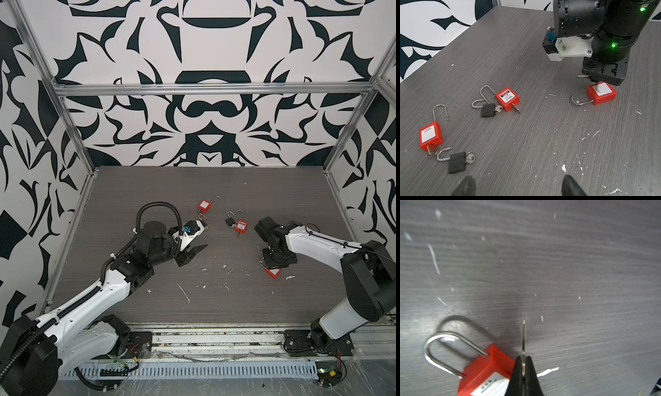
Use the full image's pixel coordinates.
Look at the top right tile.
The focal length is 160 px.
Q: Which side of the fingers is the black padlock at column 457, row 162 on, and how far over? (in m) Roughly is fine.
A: Left by 0.11 meters
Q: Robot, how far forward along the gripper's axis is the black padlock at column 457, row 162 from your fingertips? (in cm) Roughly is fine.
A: 15 centimeters
